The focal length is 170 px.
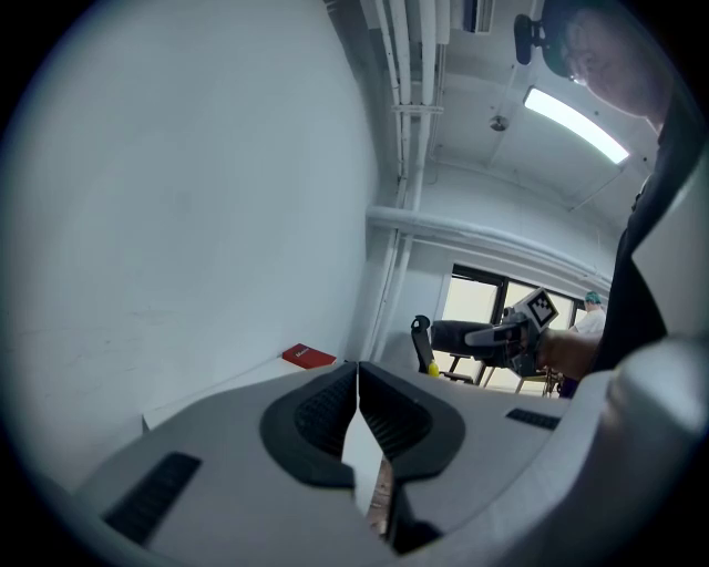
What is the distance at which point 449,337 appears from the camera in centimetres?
28.5

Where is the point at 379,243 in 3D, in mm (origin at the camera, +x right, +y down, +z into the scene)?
(310, -501, 2076)

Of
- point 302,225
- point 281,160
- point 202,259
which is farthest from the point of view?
point 302,225

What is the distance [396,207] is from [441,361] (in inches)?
80.51

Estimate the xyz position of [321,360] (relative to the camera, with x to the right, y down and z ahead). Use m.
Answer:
(-0.176, 0.415, 0.830)

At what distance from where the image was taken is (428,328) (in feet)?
5.577

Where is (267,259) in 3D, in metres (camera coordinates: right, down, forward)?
(-0.346, -0.090, 0.614)

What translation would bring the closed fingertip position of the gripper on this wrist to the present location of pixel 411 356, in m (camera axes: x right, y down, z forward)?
(0.706, 0.880, 1.844)

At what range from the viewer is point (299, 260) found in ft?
2.694

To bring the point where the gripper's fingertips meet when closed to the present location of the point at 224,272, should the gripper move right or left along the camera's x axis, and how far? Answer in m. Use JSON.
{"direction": "left", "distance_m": 0.415}

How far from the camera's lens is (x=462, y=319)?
2.049 metres

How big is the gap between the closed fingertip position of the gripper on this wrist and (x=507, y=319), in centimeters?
34.3

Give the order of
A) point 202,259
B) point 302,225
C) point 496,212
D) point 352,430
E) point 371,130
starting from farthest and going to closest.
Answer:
point 496,212
point 371,130
point 302,225
point 352,430
point 202,259

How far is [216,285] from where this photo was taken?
1.388ft

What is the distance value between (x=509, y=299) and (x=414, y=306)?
1477mm

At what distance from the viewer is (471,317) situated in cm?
203.3

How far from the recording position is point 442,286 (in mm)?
1926

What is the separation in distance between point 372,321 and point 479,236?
1483mm

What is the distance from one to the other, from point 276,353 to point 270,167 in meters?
0.835

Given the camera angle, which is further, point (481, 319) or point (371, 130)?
point (481, 319)

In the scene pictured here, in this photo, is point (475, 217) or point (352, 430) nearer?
point (352, 430)

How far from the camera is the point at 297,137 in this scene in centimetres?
55.2

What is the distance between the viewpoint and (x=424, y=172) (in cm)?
181.3

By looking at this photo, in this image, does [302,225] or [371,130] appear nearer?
[302,225]

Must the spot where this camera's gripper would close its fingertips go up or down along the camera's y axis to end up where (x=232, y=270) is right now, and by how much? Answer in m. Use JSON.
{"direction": "up", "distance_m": 0.091}

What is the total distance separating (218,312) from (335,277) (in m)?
0.902

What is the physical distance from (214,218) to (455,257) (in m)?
2.276
